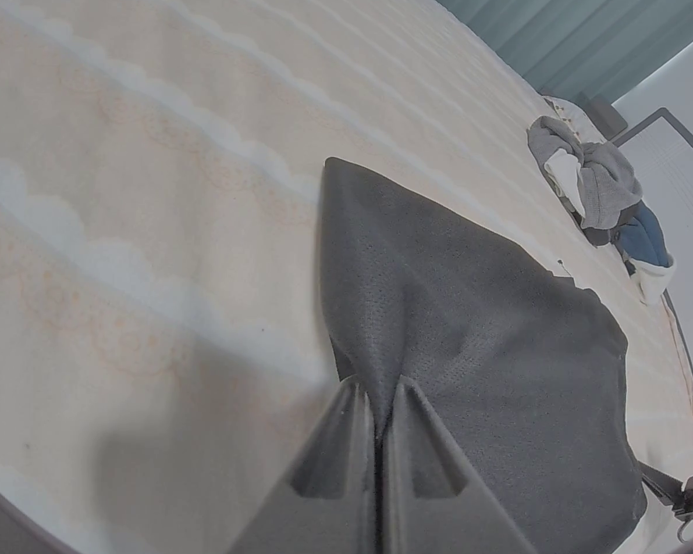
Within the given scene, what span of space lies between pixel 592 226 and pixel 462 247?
0.367 m

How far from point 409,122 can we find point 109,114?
0.672 ft

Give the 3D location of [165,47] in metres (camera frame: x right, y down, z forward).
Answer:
(-0.103, -0.119, 0.123)

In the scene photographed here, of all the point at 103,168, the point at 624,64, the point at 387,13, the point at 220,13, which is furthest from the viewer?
the point at 624,64

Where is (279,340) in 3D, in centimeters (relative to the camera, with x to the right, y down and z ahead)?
(-2.4, 2.2, 10.5)

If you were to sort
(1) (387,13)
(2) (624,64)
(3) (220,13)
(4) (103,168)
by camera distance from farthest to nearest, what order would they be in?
(2) (624,64)
(1) (387,13)
(3) (220,13)
(4) (103,168)

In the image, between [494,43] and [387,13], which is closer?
[387,13]

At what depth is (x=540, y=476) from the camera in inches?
5.08

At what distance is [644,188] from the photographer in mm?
850

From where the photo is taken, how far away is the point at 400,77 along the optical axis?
0.250 metres

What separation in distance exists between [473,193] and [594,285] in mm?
251

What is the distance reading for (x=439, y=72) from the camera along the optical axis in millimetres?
324

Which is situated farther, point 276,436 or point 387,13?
point 387,13

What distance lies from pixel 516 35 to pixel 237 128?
164.0 centimetres

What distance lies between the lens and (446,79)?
32.7 cm

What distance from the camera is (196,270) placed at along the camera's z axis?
101mm

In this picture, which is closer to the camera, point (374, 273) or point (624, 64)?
point (374, 273)

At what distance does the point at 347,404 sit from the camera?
81 mm

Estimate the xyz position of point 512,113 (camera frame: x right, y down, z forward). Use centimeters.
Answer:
(30.8, -29.8, 45.4)

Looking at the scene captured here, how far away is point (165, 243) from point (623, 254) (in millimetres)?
788

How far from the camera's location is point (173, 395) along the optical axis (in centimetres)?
8.2

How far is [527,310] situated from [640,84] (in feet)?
6.398

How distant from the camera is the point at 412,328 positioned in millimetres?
123
